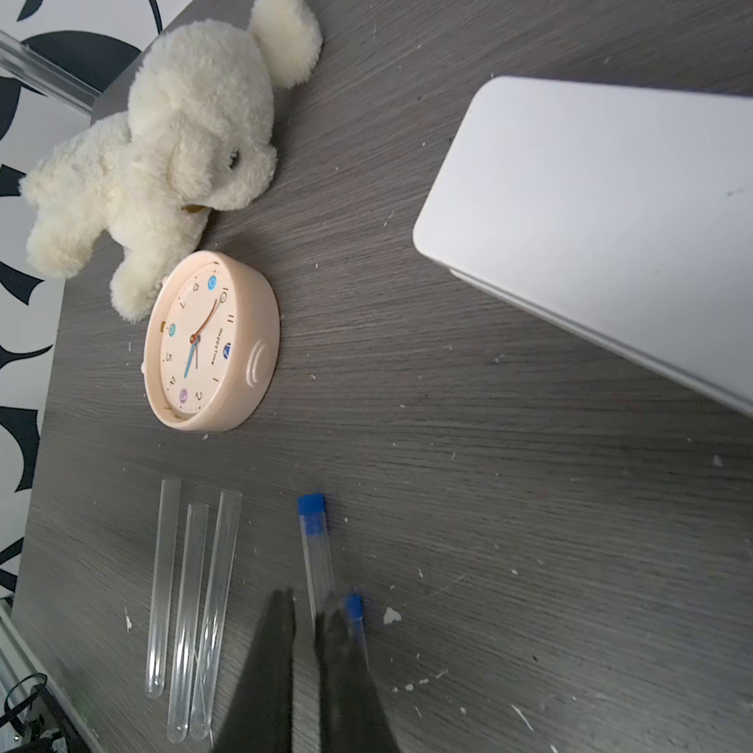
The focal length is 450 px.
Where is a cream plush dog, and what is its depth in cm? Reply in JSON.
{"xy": [182, 156], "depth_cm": 27.9}
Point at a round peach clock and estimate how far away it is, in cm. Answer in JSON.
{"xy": [213, 320], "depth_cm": 30.8}
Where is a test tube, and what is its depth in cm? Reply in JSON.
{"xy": [168, 503], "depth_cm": 36.9}
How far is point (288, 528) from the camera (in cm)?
28.0
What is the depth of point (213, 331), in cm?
30.7
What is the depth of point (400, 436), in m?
0.239
